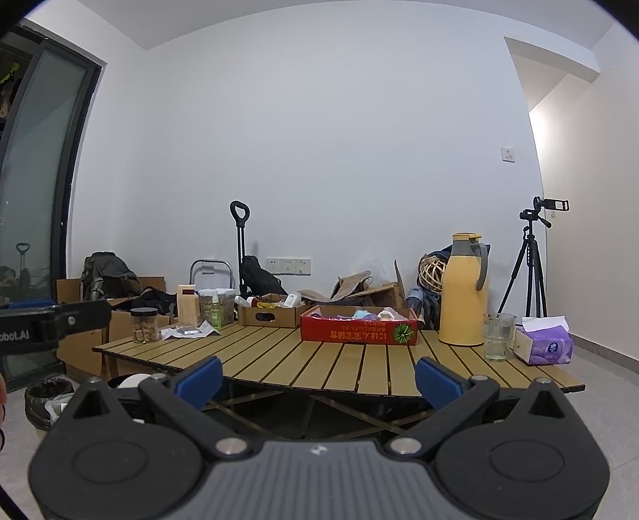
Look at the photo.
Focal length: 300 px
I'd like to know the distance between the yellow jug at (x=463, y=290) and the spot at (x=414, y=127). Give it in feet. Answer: 3.9 ft or so.
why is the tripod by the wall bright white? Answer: it isn't, the tripod is black.
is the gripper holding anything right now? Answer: no, its fingers are open and there's nothing between them.
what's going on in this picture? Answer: a gripper with blue-tipped fingers faces a low slatted table cluttered with boxes, jars and a jug, with a tripod and more bags and boxes against a white wall.
